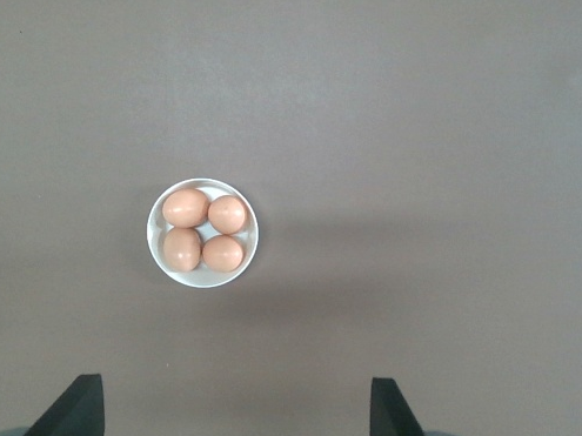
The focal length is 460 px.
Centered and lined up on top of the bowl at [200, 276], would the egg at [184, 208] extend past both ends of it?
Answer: no
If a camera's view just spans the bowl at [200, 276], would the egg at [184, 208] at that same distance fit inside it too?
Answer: yes
